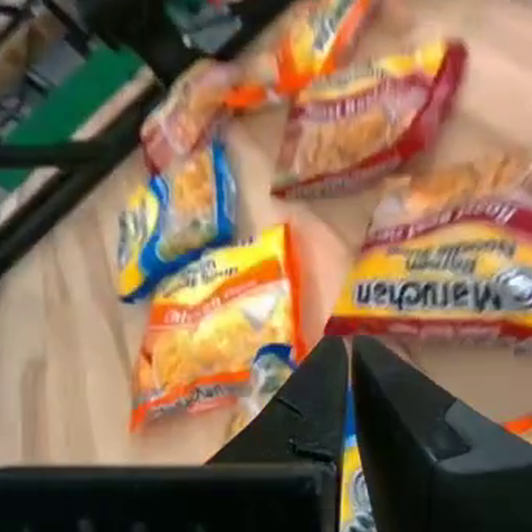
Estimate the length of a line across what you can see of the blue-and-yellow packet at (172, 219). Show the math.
Actual size ~ 11.1 cm
Endpoints: (119, 255), (233, 181)
Apparent size = sqrt((233 - 119)**2 + (255 - 181)**2) = 136 px
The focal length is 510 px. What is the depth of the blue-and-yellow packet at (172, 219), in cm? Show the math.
Distance = focal length * actual size / apparent size = 510 * 11.1 / 136 = 41.6 cm
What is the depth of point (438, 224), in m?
0.258
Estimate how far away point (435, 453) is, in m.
0.061
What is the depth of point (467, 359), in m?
0.249
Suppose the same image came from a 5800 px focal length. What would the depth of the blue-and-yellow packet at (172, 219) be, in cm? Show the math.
Distance = focal length * actual size / apparent size = 5800 * 11.1 / 136 = 473.4 cm
